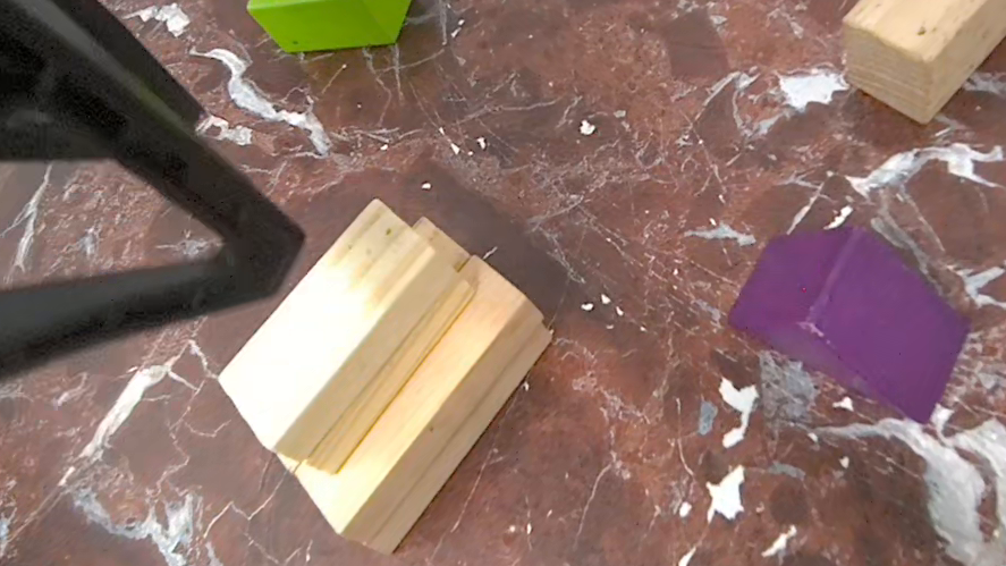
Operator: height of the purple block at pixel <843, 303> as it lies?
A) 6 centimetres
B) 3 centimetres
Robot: B)
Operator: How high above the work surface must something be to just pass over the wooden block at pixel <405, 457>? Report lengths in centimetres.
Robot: 3 centimetres
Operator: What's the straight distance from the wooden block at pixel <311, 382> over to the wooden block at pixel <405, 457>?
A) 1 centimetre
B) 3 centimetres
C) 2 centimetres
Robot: B)
